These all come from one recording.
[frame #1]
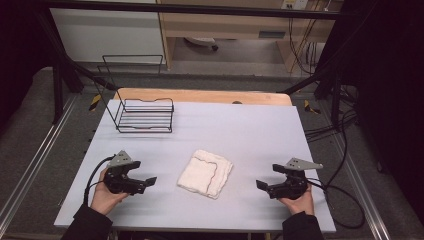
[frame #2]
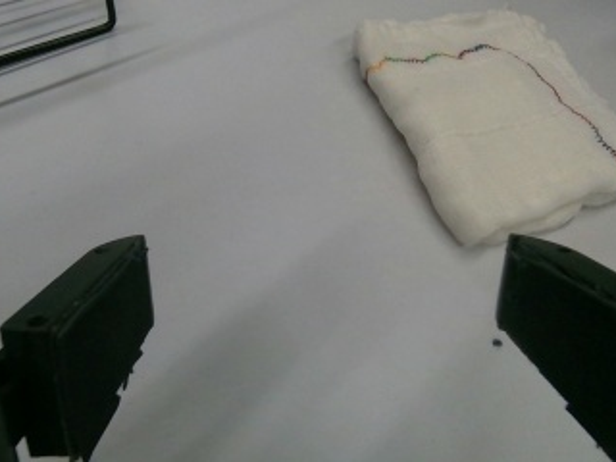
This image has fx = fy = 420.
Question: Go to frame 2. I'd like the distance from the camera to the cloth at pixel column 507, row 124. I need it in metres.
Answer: about 0.214m

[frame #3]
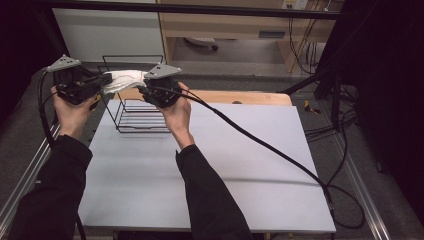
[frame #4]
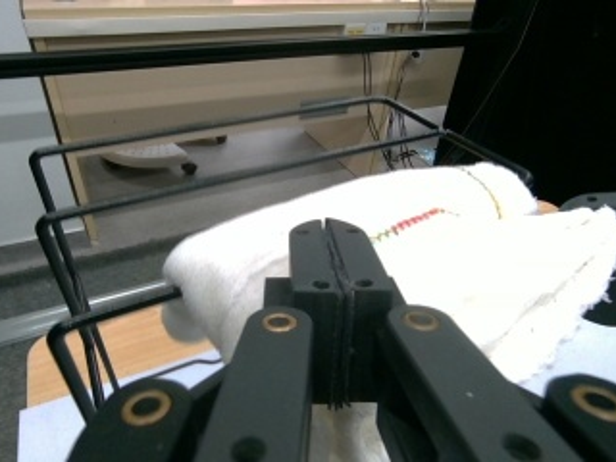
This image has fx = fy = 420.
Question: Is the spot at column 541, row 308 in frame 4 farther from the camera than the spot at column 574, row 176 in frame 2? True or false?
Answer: false

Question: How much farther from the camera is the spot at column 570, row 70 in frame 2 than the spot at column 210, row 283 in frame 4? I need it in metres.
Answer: 0.158m

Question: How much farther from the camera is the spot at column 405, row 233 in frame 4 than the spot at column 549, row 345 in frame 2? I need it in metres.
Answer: 0.037m

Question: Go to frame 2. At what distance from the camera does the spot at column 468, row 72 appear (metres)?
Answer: about 0.235m

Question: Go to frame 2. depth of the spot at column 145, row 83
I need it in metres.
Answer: about 0.207m

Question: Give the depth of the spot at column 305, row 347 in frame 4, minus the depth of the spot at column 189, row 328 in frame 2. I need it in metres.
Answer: -0.079m

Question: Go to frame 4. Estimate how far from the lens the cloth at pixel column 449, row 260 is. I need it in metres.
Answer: about 0.111m

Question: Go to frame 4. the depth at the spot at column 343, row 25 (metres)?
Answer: about 1.380m

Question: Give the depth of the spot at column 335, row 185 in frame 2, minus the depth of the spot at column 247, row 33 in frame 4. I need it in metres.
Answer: -1.039m

